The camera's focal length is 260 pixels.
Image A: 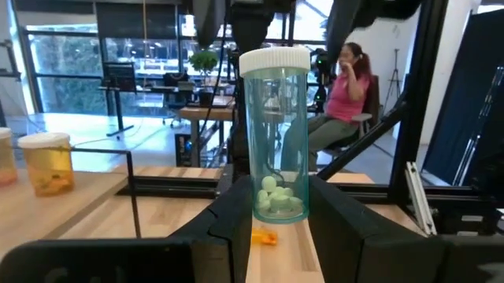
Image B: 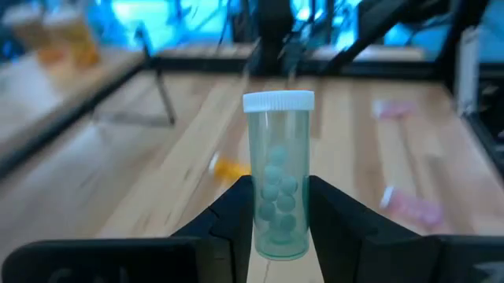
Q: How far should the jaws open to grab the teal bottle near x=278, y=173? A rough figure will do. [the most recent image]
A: Close to 2 cm.
